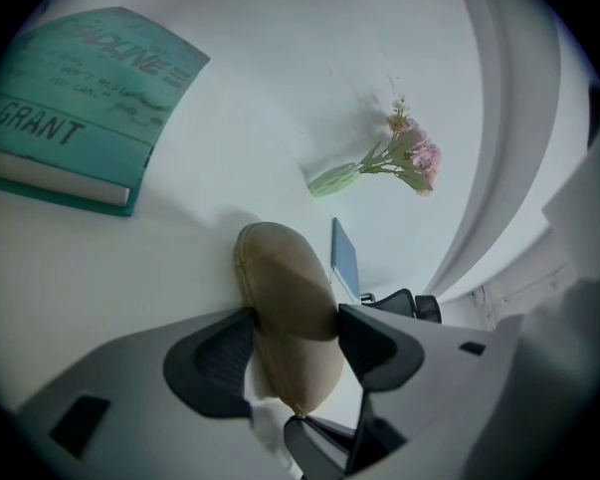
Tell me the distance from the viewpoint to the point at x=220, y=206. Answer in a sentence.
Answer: The distance from the camera to the point at x=220, y=206 is 0.127m.
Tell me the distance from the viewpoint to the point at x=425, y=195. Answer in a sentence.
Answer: The distance from the camera to the point at x=425, y=195 is 0.260m.
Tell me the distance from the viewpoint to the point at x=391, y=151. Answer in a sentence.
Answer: The distance from the camera to the point at x=391, y=151 is 0.245m.
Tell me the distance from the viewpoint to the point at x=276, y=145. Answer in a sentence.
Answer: The distance from the camera to the point at x=276, y=145 is 0.276m.
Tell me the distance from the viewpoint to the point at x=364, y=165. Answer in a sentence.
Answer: The distance from the camera to the point at x=364, y=165 is 0.297m.
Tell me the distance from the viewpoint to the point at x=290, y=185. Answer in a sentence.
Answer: The distance from the camera to the point at x=290, y=185 is 0.269m.
